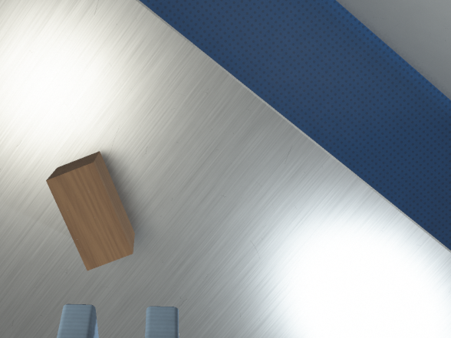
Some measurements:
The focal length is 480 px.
Q1. Straight-line distance, gripper fingertips to the spot at (14, 0) (metres)? Round it. Digits only.
A1. 0.38

Q2. How far do the arm's fingertips sit from the block (metres)? Round it. Digits only.
A2. 0.30

Q3. How far do the arm's fingertips sit from the spot at (59, 67) (metres)? Round it. Digits only.
A3. 0.35

